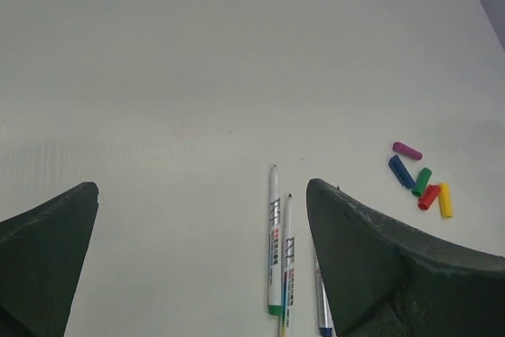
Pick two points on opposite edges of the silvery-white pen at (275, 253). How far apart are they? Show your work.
Actual size ≈ 12.9 cm
Edge pixels: (275, 165), (275, 314)
Size in the image = 314 - 165 = 149 px
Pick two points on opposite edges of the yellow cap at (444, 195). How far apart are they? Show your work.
Actual size ≈ 4.2 cm
Edge pixels: (443, 182), (447, 216)
Size in the image = √((447 - 443)² + (216 - 182)²) = 34 px
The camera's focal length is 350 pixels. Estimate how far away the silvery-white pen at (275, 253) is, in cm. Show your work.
Depth = focal length × actual size / size in the image = 350 × 12.9 / 149 = 30.3 cm
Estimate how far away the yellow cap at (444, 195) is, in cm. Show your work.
Depth = focal length × actual size / size in the image = 350 × 4.2 / 34 = 43.2 cm
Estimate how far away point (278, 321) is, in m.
0.286
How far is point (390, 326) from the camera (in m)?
0.077
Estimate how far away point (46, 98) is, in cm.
27.4
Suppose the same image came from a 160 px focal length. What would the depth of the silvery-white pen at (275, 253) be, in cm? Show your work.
Depth = focal length × actual size / size in the image = 160 × 12.9 / 149 = 13.9 cm
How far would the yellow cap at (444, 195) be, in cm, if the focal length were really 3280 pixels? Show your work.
Depth = focal length × actual size / size in the image = 3280 × 4.2 / 34 = 405.2 cm
